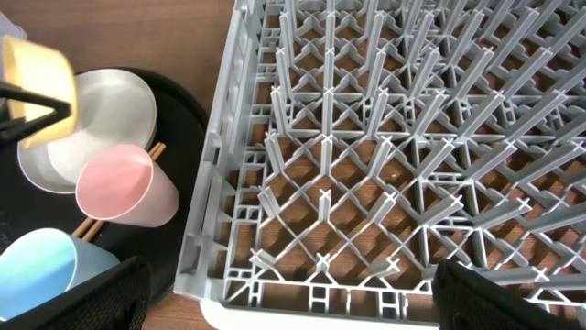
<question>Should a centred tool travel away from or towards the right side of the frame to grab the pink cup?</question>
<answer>Away from</answer>
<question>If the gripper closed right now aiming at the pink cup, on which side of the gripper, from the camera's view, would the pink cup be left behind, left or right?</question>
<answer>Left</answer>
